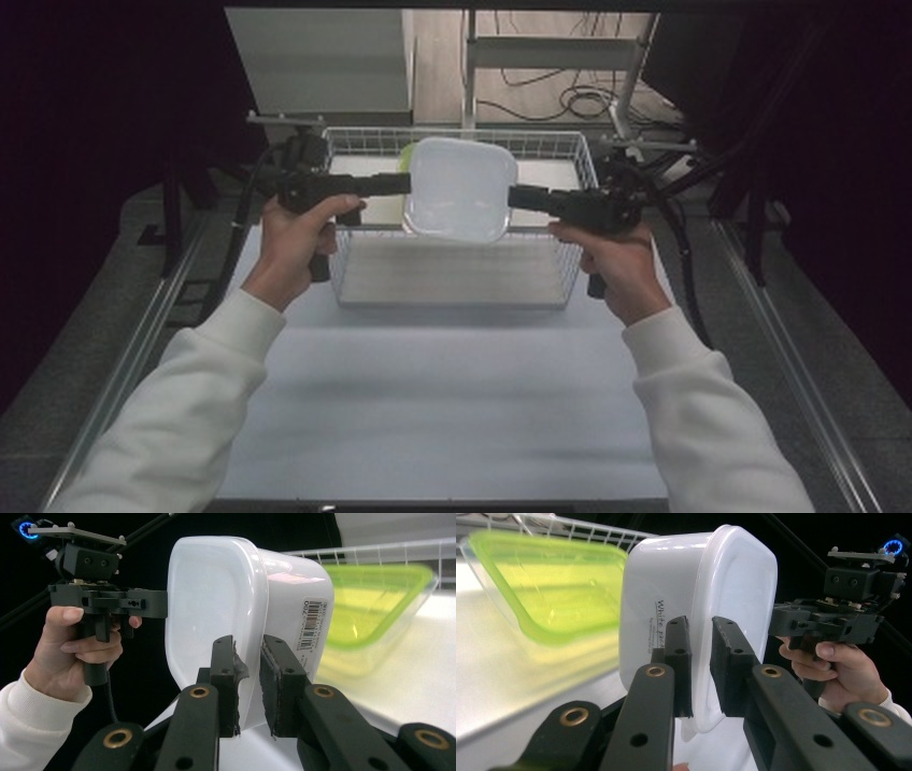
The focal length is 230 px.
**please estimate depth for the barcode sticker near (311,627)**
Approx. 14.1 cm.

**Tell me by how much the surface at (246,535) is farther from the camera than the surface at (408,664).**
Approx. 114.0 cm.

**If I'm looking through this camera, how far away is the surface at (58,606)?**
Approx. 22.5 cm.

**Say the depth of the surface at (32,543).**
Approx. 87.4 cm.

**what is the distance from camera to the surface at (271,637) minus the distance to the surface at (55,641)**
Approx. -13.5 cm.

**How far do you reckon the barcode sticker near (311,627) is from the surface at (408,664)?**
Approx. 11.2 cm.

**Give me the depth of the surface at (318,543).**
Approx. 131.1 cm.

